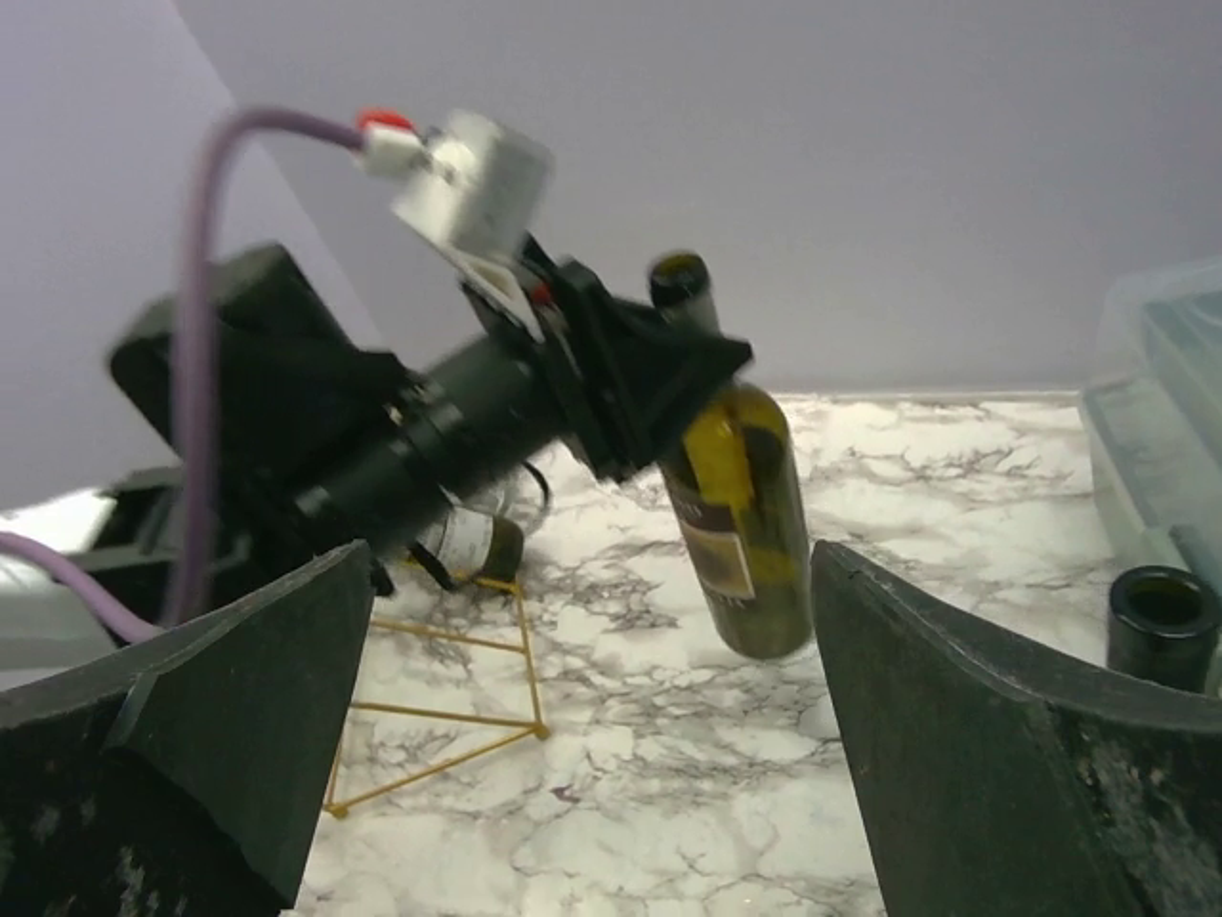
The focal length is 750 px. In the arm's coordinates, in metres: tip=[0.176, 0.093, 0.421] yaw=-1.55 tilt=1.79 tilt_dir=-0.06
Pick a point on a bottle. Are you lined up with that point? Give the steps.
Bottle: at (732, 472)
Going straight down, the gripper lands: below the picture
Error right in the picture ≈ 0.021 m
Error up in the picture ≈ 0.200 m
Picture right, in the arm's axes = (cos(yaw), sin(yaw)) = (cos(-1.55), sin(-1.55)) = (0.021, -1.000)
Picture up, in the arm's axes = (-sin(yaw), cos(yaw)) = (1.000, 0.021)
Move = error right × picture right + error up × picture up = 0.021 × (0.021, -1.000) + 0.200 × (1.000, 0.021) = (0.200, -0.017) m
New position = tip + move = (0.176, 0.093) + (0.200, -0.017) = (0.376, 0.076) m
Length of the move = √(0.200² + (-0.017)²) = 0.201 m
Lined up (within 0.02 m)? 0.201 ≥ 0.02, so no
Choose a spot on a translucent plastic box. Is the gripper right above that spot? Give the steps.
Translucent plastic box: at (1152, 402)
Going straight down, the gripper lands: below the picture
Error right in the picture ≈ 0.270 m
Error up in the picture ≈ 0.269 m
Picture right, in the arm's axes = (cos(yaw), sin(yaw)) = (cos(-1.55), sin(-1.55)) = (0.021, -1.000)
Picture up, in the arm's axes = (-sin(yaw), cos(yaw)) = (1.000, 0.021)
Move = error right × picture right + error up × picture up = 0.270 × (0.021, -1.000) + 0.269 × (1.000, 0.021) = (0.275, -0.264) m
New position = tip + move = (0.176, 0.093) + (0.275, -0.264) = (0.451, -0.171) m
Length of the move = √(0.275² + (-0.264)²) = 0.381 m
Lined up (within 0.02 m)? 0.381 ≥ 0.02, so no
